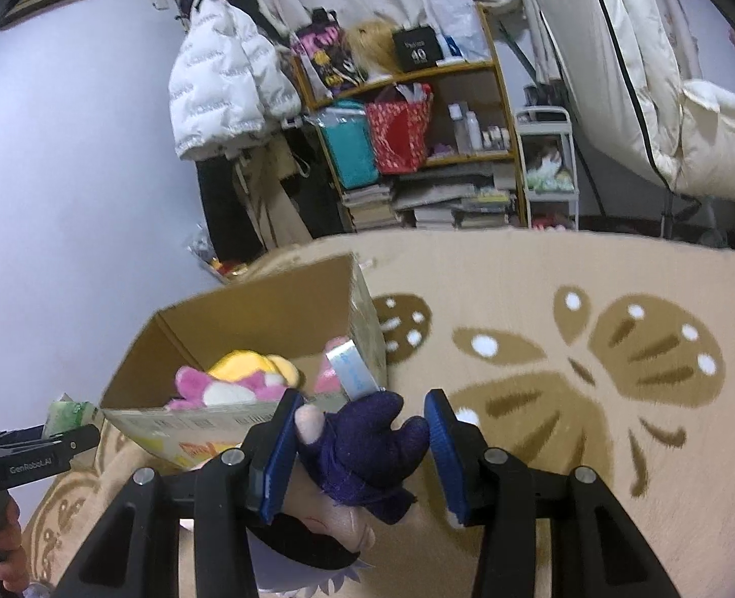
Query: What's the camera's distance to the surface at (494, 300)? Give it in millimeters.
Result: Close to 333 mm.
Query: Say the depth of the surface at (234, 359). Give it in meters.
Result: Roughly 0.30 m from the viewpoint.
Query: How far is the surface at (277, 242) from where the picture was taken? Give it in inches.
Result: About 50 in.
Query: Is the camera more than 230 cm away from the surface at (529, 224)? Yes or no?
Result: no
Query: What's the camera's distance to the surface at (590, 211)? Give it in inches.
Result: Close to 42 in.
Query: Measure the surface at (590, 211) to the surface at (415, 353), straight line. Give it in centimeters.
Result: I'd say 126 cm.
